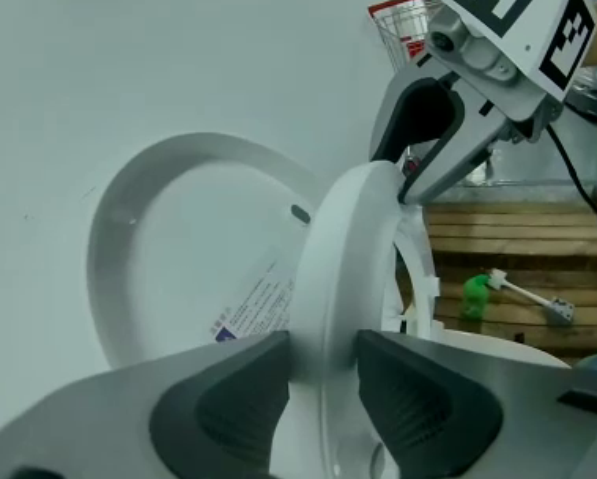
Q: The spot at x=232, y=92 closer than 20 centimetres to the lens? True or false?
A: false
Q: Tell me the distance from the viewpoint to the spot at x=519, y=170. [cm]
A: 90.8 centimetres
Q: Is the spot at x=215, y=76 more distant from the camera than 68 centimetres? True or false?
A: false
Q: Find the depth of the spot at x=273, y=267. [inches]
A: 12.6 inches
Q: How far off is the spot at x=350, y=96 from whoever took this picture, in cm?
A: 61.6 centimetres
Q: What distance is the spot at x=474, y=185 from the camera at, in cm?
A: 97.7 centimetres
